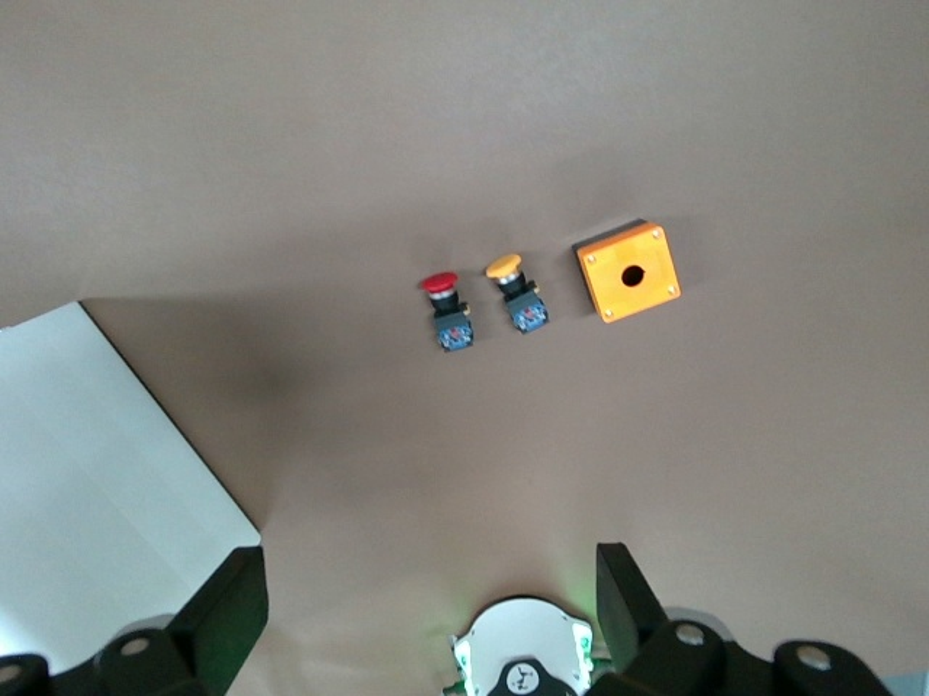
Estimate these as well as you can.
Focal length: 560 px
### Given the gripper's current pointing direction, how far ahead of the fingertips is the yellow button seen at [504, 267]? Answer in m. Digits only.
0.404

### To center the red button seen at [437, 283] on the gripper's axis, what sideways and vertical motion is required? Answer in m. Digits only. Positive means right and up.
[-0.016, 0.080]

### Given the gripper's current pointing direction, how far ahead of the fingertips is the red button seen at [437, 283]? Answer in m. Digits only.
0.416

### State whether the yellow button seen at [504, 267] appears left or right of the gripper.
right

